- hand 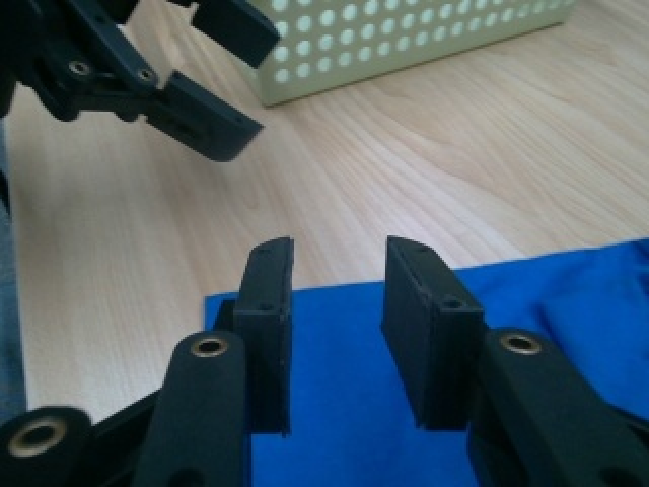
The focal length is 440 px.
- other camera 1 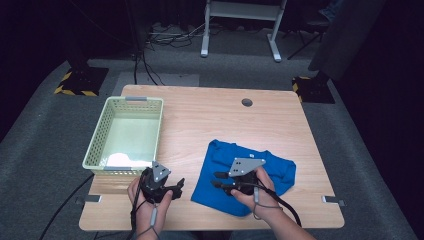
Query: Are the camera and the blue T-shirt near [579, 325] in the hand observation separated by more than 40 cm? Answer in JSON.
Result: {"answer": false}
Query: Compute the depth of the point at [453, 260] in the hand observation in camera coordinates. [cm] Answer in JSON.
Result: {"answer_cm": 23}
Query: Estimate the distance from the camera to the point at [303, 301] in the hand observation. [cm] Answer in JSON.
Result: {"answer_cm": 21}
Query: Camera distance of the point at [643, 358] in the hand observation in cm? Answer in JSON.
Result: {"answer_cm": 18}
